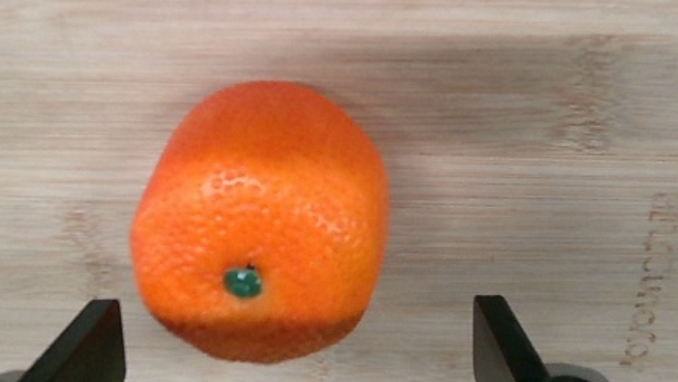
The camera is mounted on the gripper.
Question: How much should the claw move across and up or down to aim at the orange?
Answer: 0.007 m to the left and 0.040 m up should do it.

